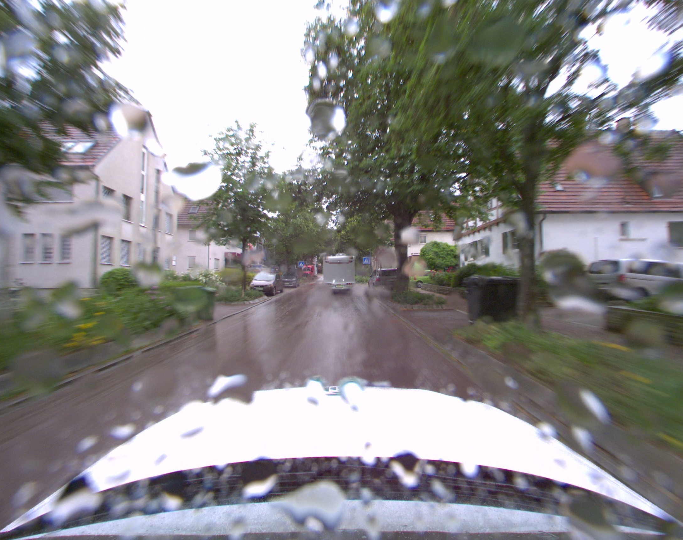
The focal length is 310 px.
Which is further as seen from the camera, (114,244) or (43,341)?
(114,244)

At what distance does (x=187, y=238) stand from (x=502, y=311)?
94.7ft

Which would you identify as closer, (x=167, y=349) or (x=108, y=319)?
(x=108, y=319)

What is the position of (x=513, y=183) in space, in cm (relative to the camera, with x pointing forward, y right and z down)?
(664, 364, -182)

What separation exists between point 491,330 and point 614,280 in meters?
9.78

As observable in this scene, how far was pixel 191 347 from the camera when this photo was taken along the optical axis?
8604 mm

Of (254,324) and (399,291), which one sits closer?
(254,324)

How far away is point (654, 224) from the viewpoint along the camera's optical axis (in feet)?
53.1

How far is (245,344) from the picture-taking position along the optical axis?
21.2ft

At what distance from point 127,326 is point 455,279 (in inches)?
628

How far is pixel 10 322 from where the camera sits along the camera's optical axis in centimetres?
477

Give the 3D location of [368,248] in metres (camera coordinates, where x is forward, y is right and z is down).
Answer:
(46.09, 3.91, -3.16)

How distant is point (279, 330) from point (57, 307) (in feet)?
15.2

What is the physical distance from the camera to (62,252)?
15.9 metres

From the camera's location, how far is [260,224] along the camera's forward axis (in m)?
17.1

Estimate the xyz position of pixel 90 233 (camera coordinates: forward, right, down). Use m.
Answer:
(15.80, -13.33, -1.93)

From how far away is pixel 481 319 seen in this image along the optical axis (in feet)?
23.5

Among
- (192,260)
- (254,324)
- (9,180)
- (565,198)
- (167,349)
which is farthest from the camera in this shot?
(192,260)

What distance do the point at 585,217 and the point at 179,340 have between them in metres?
19.2

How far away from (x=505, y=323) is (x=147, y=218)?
22365mm

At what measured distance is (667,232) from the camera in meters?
16.1

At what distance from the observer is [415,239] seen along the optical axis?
117ft

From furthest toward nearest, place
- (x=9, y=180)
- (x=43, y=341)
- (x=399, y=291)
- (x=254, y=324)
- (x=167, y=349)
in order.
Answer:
(x=399, y=291) > (x=254, y=324) > (x=167, y=349) > (x=9, y=180) > (x=43, y=341)
